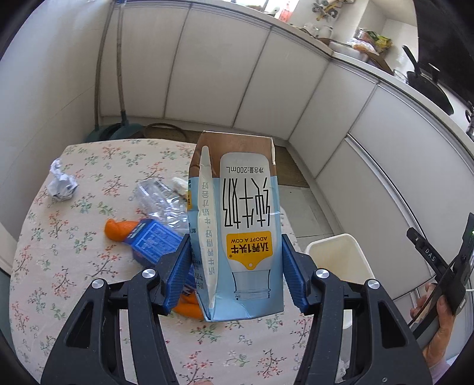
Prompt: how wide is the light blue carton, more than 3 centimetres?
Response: Yes.

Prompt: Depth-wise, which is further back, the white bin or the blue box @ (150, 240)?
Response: The white bin.

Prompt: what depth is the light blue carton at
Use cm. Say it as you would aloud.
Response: Ten centimetres.

